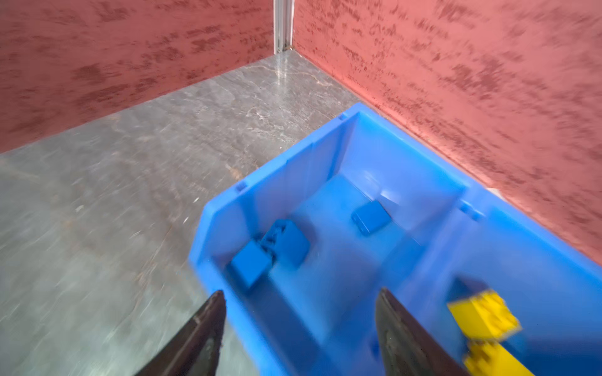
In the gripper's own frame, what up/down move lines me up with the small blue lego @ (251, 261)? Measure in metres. 0.081 m down
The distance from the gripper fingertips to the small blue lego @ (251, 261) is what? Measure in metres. 0.137 m
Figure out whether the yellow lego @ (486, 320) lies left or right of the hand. Right
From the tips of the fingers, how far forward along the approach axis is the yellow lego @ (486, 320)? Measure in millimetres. 62 mm
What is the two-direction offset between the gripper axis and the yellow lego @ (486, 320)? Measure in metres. 0.184 m right, 0.115 m down
